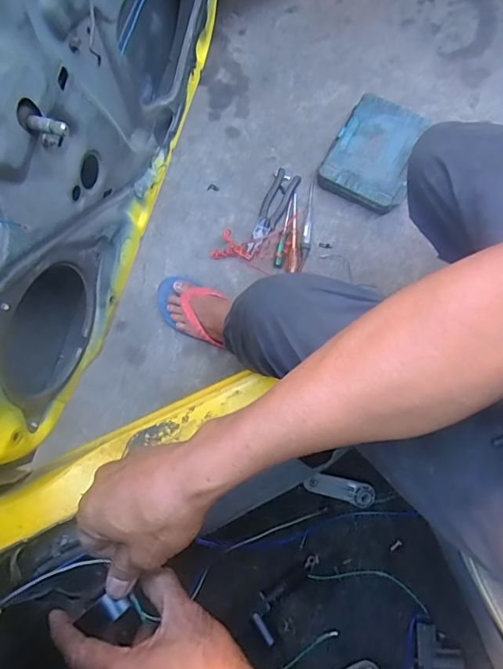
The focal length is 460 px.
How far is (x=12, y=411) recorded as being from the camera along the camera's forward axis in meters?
0.497

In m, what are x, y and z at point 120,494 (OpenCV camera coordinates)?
(-0.090, 0.110, 0.334)

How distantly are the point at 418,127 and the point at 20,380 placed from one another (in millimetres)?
886

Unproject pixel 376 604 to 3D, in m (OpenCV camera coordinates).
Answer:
(0.167, 0.357, 0.628)

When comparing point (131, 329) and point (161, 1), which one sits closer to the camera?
point (161, 1)

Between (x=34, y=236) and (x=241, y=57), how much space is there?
86.7 centimetres

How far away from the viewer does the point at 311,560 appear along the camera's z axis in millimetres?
657

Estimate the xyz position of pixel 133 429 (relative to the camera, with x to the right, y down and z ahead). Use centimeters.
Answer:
(-15.7, 12.5, 64.0)

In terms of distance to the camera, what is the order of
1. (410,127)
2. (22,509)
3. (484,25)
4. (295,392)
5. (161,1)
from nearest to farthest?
1. (295,392)
2. (22,509)
3. (161,1)
4. (410,127)
5. (484,25)

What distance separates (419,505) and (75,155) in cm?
48.6

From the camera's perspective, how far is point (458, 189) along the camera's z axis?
50.2 cm

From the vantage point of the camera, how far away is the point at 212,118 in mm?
1052

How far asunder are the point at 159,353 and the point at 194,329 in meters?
0.094

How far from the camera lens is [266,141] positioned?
1.032 metres

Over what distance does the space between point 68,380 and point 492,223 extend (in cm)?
51.6

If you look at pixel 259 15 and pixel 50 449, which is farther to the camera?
pixel 259 15

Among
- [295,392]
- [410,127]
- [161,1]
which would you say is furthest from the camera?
[410,127]

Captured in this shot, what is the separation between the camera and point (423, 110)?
98.0cm

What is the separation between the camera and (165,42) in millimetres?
746

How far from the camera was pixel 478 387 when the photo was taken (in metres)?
0.255

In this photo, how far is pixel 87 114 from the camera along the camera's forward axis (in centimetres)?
48.7

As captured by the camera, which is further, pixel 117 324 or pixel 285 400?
pixel 117 324

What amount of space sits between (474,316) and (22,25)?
40.9 cm
